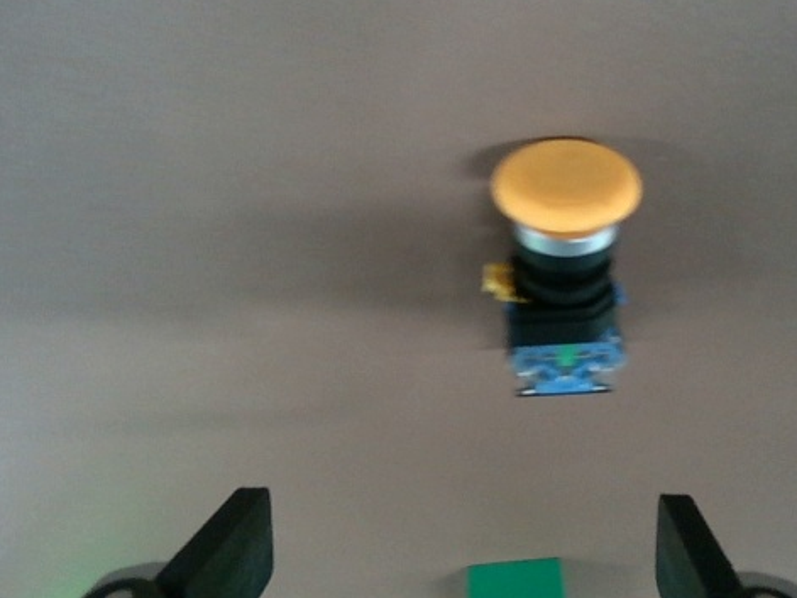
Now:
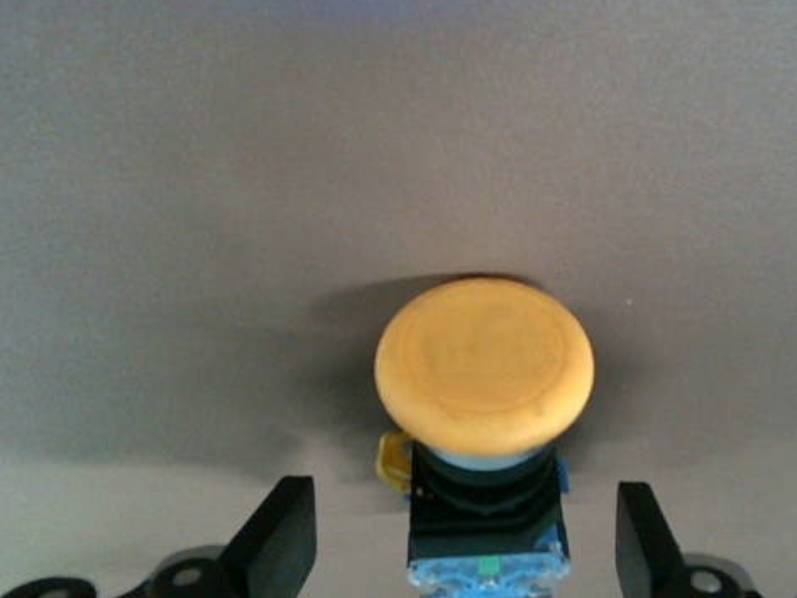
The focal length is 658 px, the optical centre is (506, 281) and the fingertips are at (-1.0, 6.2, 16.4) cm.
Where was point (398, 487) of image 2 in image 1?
[506, 297]
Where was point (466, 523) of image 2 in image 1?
[549, 313]
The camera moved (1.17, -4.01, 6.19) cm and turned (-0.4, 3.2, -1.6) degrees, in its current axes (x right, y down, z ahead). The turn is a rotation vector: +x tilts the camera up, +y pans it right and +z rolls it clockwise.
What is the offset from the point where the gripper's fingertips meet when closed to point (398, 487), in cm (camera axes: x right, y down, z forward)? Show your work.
In image 1: (506, 297)
Lens distortion: small
With the camera's turn undone = (506, 297) rotated by (0.4, -3.2, 1.6) degrees = (469, 292)
Shift in y = 292 - 487 = -195 px
Pixels from centre = 292 - 281 = 11 px
Depth = (focal length × move down - pixels from centre × move ahead) / shift = (658 × (-4.01) - 11 × 6.19) / (-195) = (-2638.58 - 68.09) / (-195) = -2706.67 / (-195) = 13.9 cm
Right of the camera = (x - centre x) × depth / focal length = (398 - 506) × 13.9 / 658 = -2.3 cm
Down from the camera = (y - centre y) × depth / focal length = (487 - 281) × 13.9 / 658 = 4.4 cm
Offset = (right, down, depth) - fingertips = (-2.3, 4.4, 13.9) - (-1.0, 6.2, 16.4) = (-1.3, -1.8, -2.5) cm
Between the fingers? no
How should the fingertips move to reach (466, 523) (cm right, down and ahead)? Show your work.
In image 1: (549, 313)
Lens distortion: small
With the camera's turn undone = (549, 313) rotated by (0.4, -3.2, 1.6) degrees = (511, 309)
Shift in y = 309 - 523 = -214 px
Pixels from centre = 309 - 281 = 28 px
Depth = (focal length × move down - pixels from centre × move ahead) / shift = (658 × (-4.01) - 28 × 6.19) / (-214) = (-2638.58 - 173.32) / (-214) = -2811.9 / (-214) = 13.1 cm
Right of the camera = (x - centre x) × depth / focal length = (466 - 506) × 13.1 / 658 = -0.8 cm
Down from the camera = (y - centre y) × depth / focal length = (523 - 281) × 13.1 / 658 = 4.8 cm
Offset = (right, down, depth) - fingertips = (-0.8, 4.8, 13.1) - (-1.0, 6.2, 16.4) = (0.2, -1.4, -3.3) cm
Between the fingers? maybe
